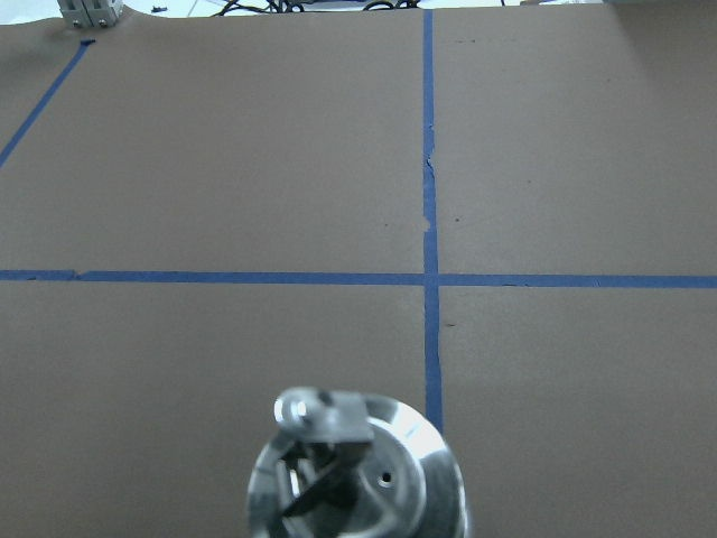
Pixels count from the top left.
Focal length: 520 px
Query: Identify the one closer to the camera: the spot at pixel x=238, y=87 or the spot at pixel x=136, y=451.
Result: The spot at pixel x=136, y=451.
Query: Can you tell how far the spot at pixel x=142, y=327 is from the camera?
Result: 0.353 m.
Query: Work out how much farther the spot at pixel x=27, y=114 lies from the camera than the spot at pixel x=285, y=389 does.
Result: 0.206 m.
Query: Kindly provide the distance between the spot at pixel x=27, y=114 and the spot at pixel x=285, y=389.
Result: 0.425 m.
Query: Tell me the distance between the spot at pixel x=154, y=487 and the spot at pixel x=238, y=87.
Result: 0.393 m.
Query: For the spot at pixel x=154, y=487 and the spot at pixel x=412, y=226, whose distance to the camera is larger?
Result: The spot at pixel x=412, y=226.
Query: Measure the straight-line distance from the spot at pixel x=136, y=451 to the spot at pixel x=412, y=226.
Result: 0.240 m.
